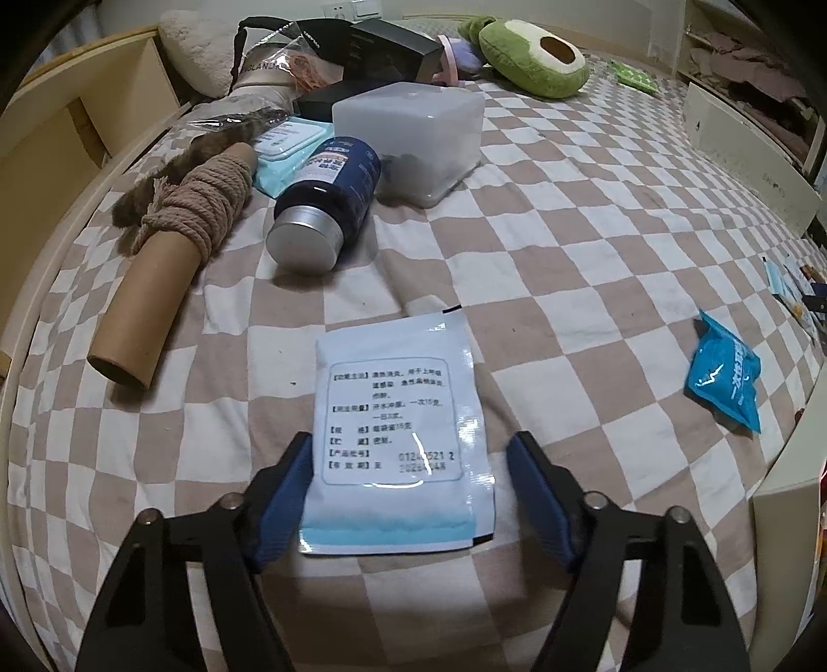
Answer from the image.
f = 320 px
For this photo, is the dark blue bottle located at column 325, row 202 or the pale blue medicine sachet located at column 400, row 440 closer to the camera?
the pale blue medicine sachet
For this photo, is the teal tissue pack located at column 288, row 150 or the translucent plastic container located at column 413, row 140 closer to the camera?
the translucent plastic container
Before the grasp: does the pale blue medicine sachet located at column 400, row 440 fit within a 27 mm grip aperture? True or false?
false
